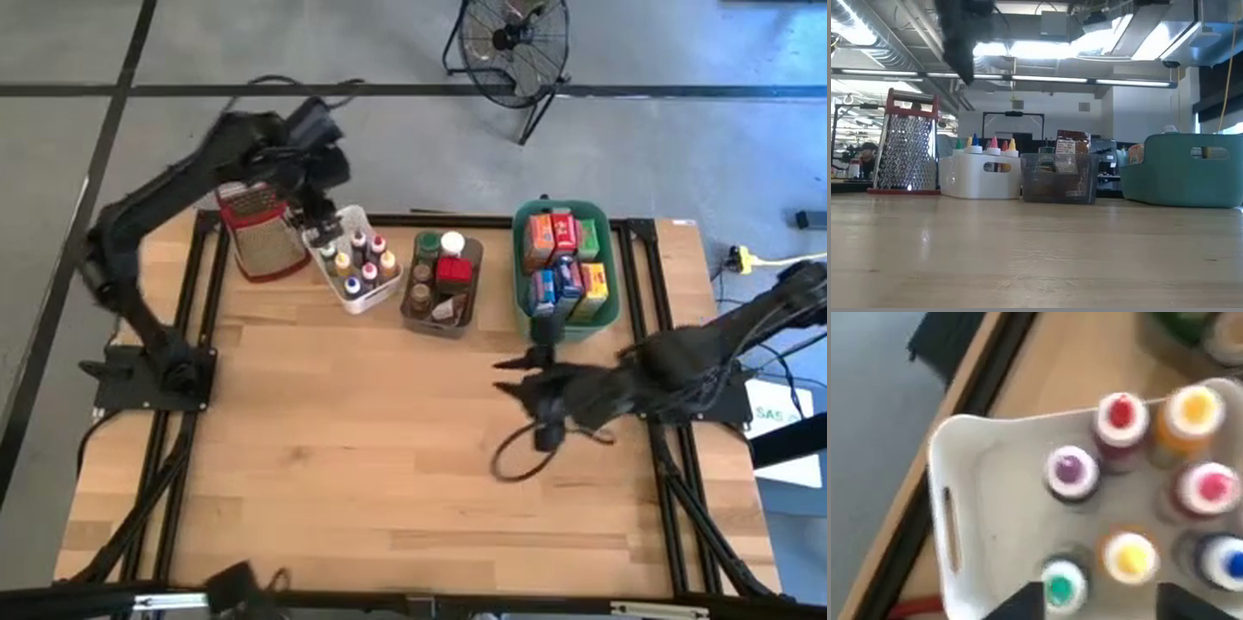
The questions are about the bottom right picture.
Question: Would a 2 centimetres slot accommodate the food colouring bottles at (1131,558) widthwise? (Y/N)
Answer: N

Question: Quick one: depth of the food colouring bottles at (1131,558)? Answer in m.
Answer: 0.238 metres or so.

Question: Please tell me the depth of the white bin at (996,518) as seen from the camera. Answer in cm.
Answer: Its depth is about 34.8 centimetres.

